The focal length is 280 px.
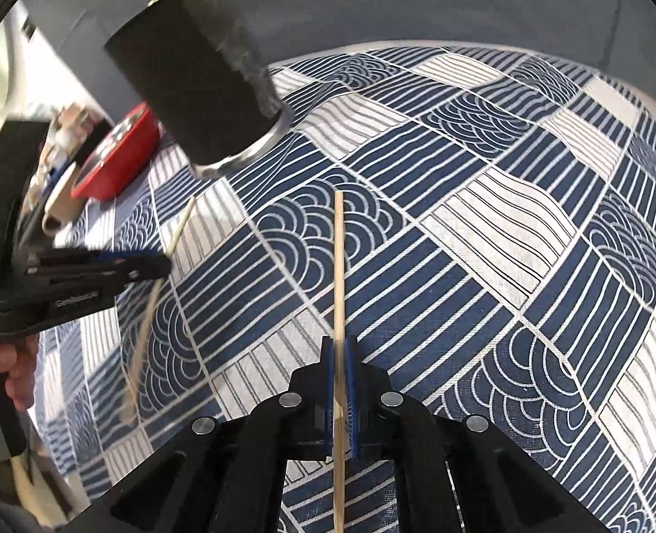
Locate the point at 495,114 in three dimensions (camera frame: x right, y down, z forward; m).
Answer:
(0.138, -0.128, 0.176)

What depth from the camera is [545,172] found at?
5.49 inches

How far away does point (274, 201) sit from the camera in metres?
0.188

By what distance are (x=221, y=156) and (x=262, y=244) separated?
10.3cm

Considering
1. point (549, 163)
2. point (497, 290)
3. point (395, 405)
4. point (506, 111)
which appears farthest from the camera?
point (506, 111)

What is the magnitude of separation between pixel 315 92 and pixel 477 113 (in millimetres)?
164

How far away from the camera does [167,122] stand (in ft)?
0.588

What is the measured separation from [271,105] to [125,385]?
0.839 ft

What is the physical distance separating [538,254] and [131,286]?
0.297m

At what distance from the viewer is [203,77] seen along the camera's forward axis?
0.151 metres

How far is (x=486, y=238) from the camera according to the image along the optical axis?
0.133 m

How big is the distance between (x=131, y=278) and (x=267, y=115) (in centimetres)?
16.7

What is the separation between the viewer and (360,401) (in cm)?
8.0

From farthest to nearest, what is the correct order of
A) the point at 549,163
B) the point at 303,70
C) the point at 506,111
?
1. the point at 303,70
2. the point at 506,111
3. the point at 549,163

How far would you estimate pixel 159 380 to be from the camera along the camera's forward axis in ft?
0.494

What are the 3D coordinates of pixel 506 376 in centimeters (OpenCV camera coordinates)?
(8.1, 4.9, 10.0)

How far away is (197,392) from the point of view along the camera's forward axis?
0.140 m

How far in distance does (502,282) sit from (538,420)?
72 millimetres

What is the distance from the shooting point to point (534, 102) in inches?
6.76

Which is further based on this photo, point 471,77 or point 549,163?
point 471,77

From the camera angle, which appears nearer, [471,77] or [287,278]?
[287,278]

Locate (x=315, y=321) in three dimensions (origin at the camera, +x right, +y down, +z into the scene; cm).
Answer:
(-0.6, 2.8, 14.0)

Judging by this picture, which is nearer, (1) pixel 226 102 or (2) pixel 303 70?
(1) pixel 226 102
